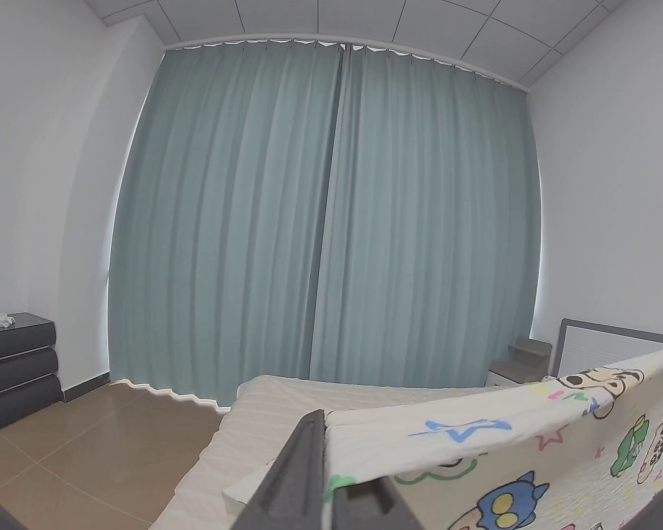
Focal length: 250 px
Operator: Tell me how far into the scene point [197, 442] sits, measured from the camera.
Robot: 1.11 m.
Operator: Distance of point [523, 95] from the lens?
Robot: 1.82 m.
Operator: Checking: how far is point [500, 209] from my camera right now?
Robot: 1.69 m.
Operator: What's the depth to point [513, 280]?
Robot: 1.67 m.
